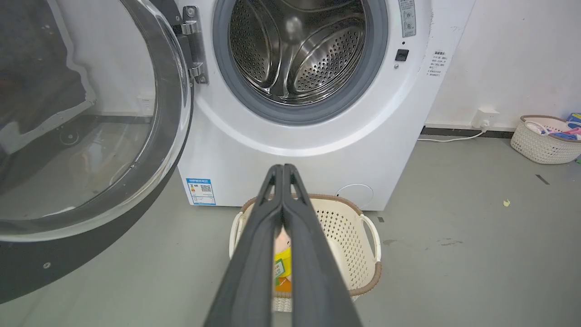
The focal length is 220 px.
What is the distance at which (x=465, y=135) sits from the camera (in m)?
1.130

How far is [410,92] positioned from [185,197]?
728mm

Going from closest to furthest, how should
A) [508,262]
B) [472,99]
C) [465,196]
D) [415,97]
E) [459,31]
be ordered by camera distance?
[459,31]
[415,97]
[508,262]
[465,196]
[472,99]

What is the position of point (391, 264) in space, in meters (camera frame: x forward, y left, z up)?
(0.587, -0.285, -0.288)

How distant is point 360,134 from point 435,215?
1.485 feet

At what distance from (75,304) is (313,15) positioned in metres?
1.016

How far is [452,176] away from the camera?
88.9cm

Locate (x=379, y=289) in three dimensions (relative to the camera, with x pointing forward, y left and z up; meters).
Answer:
(0.532, -0.228, -0.325)

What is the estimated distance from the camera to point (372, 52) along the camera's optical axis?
43.4 centimetres

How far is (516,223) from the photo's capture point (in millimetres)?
701

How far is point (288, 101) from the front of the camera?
54.6cm

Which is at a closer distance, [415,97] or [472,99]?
[415,97]

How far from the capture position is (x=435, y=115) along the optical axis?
1080mm

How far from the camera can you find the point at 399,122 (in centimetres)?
50.4

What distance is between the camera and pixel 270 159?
0.570 m

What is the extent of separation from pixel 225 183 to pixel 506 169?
1190 mm

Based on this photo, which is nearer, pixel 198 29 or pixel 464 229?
pixel 198 29

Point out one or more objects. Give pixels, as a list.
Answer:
- door (81, 136)
